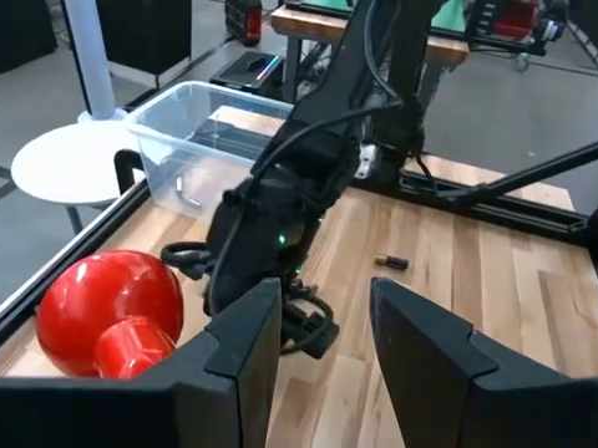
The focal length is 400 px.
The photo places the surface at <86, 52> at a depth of 88 inches.
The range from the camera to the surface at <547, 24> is 55 inches.
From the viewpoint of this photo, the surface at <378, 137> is 28 inches away.
